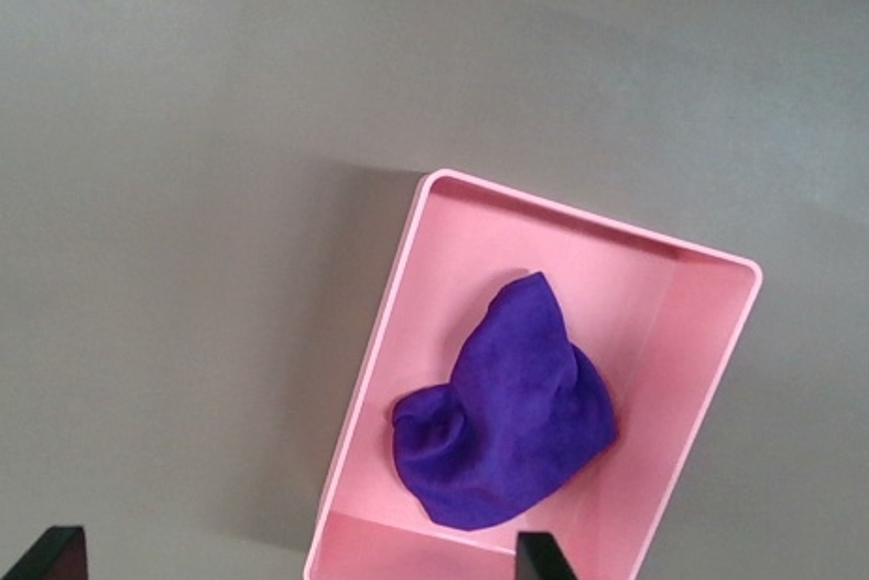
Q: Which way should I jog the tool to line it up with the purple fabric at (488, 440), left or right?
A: right
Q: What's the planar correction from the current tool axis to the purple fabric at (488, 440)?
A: right: 120 mm, then down: 115 mm
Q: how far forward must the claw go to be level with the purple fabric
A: 408 mm
